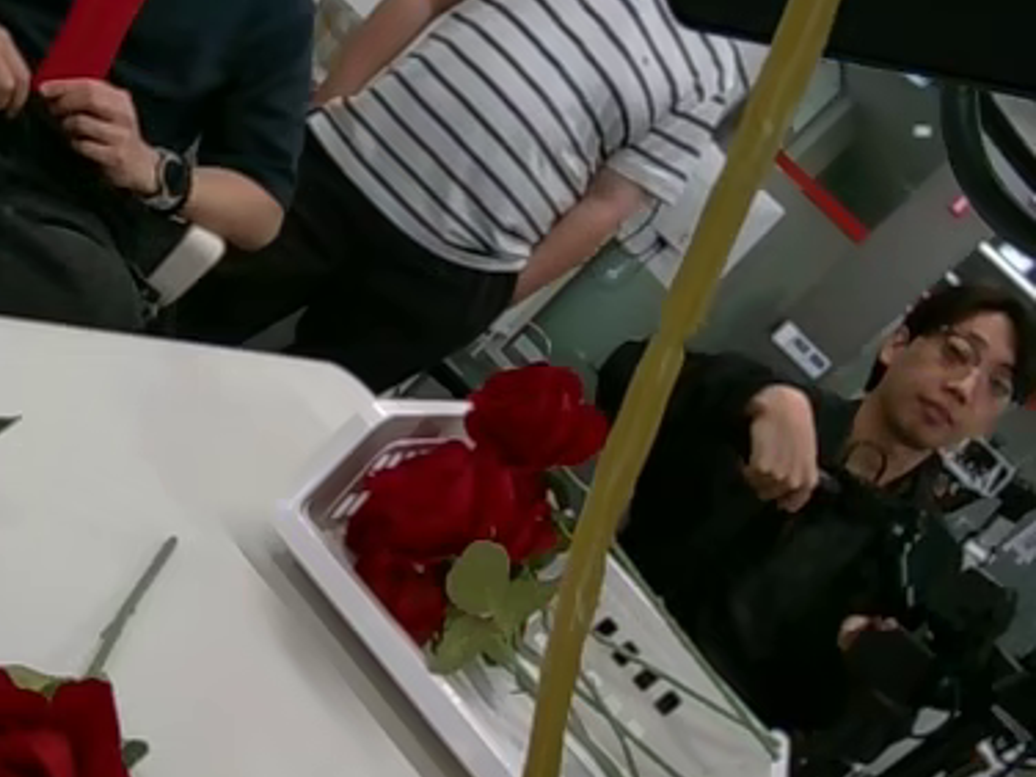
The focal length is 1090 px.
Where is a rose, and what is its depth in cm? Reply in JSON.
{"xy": [417, 599], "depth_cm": 69.1}
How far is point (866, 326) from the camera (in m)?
5.364
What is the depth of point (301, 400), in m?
0.973
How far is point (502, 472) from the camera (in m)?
0.710
